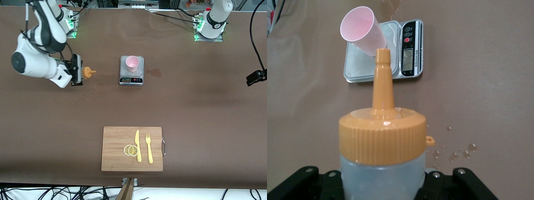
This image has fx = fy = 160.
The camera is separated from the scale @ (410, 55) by 370 millimetres.
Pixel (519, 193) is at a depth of 267 millimetres.
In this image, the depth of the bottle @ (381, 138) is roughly 76 millimetres.
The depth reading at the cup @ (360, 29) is 345 millimetres.
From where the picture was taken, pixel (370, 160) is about 77 millimetres away.
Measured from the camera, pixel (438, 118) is 339 millimetres away.
